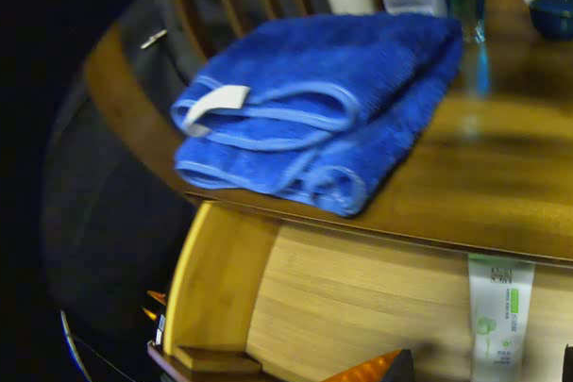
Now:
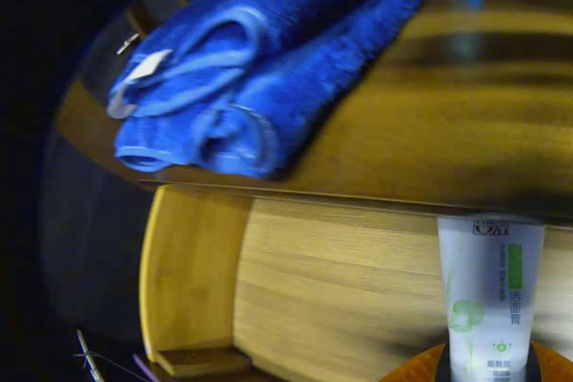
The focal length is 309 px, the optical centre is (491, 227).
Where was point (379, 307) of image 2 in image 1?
[390, 325]
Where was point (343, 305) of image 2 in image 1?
[358, 322]
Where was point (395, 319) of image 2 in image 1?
[402, 336]
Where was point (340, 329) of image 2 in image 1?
[352, 343]
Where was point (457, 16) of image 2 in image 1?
[472, 104]
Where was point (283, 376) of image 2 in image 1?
out of view
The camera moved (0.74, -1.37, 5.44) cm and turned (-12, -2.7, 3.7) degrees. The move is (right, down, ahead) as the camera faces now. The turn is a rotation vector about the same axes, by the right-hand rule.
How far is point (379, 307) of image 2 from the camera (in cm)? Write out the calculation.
Match in image 1: (390, 325)
Lens distortion: too large to triangulate
Depth ≈ 17.6 cm
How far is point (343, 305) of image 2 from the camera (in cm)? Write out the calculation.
Match in image 1: (358, 322)
Lens distortion: too large to triangulate
Depth ≈ 17.9 cm
